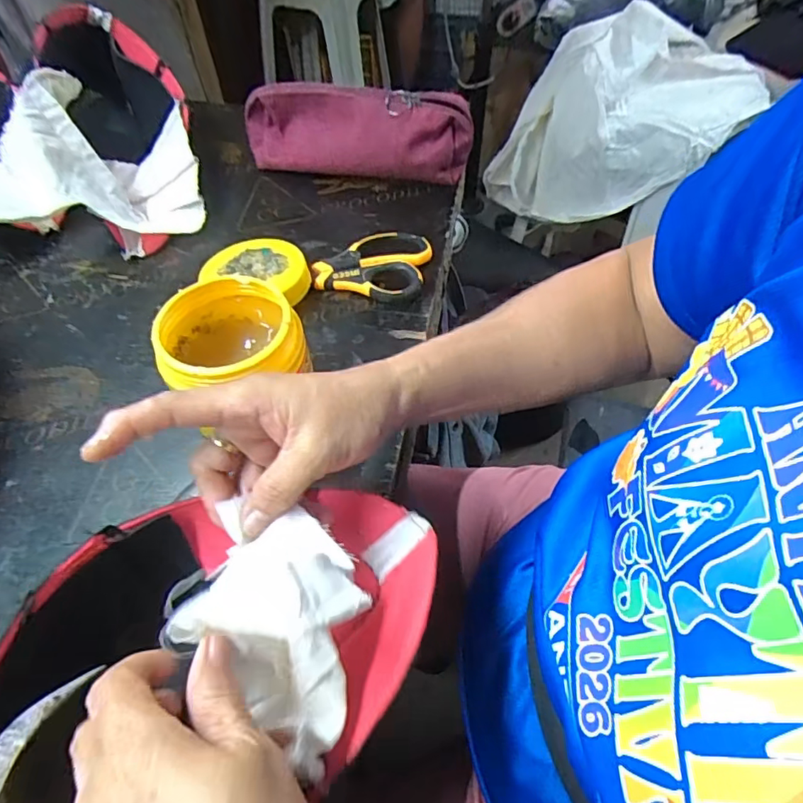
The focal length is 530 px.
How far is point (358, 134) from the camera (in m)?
0.510
